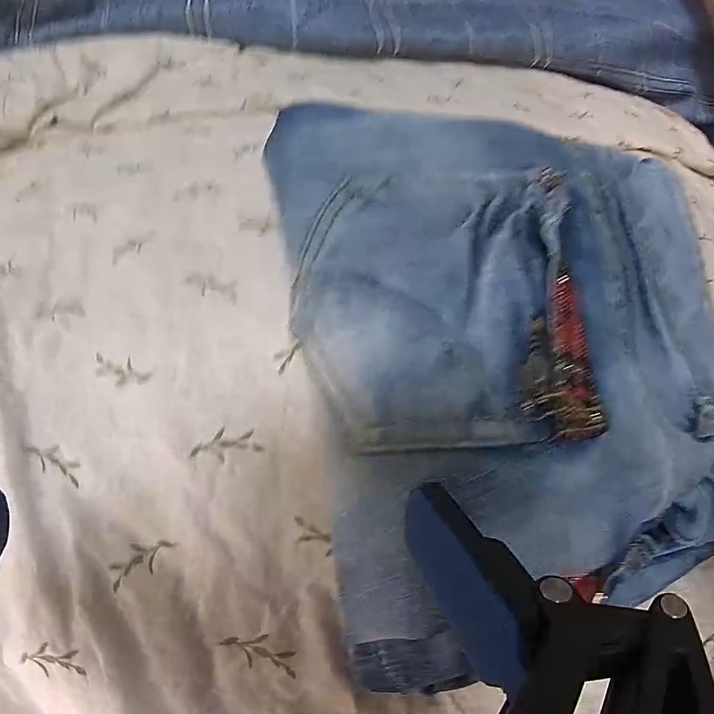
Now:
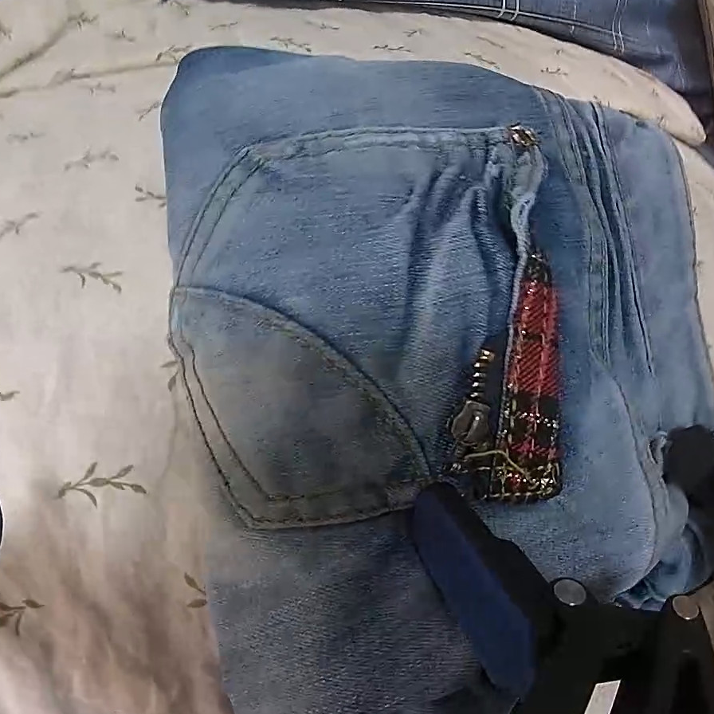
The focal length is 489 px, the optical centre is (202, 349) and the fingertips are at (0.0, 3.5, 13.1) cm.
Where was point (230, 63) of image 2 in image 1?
[322, 116]
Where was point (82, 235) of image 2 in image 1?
[196, 252]
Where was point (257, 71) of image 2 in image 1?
[351, 124]
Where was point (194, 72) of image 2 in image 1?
[293, 122]
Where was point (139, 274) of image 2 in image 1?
[249, 284]
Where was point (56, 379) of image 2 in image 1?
[186, 365]
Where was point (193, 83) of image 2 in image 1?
[293, 131]
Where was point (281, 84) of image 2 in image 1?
[370, 136]
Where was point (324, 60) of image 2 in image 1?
[397, 115]
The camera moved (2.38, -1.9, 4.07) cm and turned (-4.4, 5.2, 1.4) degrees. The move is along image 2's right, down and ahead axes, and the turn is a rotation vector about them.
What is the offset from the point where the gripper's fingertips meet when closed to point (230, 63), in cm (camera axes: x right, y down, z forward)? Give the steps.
In image 1: (322, 116)
Lens distortion: too large to triangulate
Estimated depth ~ 14.8 cm
Right of the camera ~ 1.0 cm
Down from the camera ~ -9.9 cm
From the fingertips = (right, down, depth) - fingertips = (1.0, -9.9, 14.8) - (0.0, 3.5, 13.1) = (1.0, -13.4, 1.7) cm
Between the fingers? no
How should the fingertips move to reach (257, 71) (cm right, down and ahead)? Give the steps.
In image 1: (351, 124)
Lens distortion: too large to triangulate
Estimated depth ~ 14.3 cm
Right of the camera ~ 1.8 cm
Down from the camera ~ -9.2 cm
From the fingertips = (right, down, depth) - fingertips = (1.8, -9.2, 14.3) - (0.0, 3.5, 13.1) = (1.8, -12.7, 1.2) cm
Between the fingers? no
